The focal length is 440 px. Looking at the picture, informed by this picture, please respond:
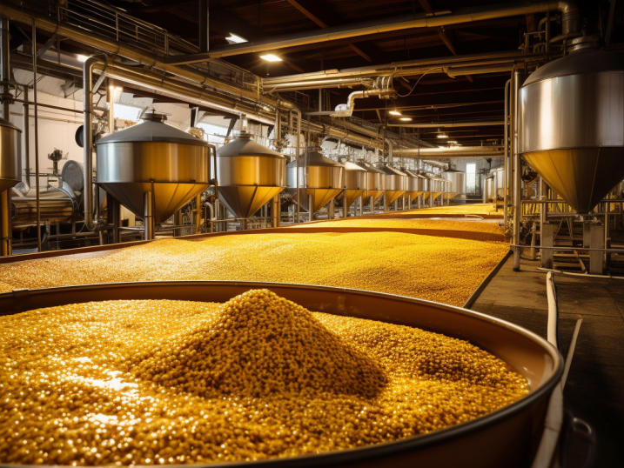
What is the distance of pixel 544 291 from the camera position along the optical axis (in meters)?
2.75

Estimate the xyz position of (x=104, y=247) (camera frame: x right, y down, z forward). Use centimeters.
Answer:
(-173, 11, 362)

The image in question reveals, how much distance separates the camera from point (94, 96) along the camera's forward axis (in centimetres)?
931

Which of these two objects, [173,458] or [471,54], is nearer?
[173,458]

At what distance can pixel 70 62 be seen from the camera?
706 centimetres

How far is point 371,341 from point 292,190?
865 cm

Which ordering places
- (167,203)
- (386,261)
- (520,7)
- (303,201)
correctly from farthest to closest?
(303,201)
(167,203)
(520,7)
(386,261)

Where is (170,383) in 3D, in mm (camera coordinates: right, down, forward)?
(-312, 327, 959)

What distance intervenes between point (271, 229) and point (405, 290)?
317 centimetres

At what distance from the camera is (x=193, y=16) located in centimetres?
576

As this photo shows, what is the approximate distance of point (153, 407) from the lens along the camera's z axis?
2.78 feet

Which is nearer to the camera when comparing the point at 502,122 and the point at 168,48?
the point at 168,48

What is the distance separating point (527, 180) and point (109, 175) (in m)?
4.60

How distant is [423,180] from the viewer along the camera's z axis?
1798cm

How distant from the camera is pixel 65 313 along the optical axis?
1488mm

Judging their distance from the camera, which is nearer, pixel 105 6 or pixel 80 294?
pixel 80 294

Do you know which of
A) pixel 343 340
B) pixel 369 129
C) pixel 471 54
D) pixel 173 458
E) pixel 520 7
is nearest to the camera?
pixel 173 458

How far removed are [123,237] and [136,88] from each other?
13.1ft

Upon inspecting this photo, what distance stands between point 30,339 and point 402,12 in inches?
230

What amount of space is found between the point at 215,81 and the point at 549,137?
15.2 feet

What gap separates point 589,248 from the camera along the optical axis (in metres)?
3.36

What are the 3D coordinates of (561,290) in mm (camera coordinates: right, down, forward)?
(1592, 359, 2916)

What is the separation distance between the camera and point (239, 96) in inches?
282
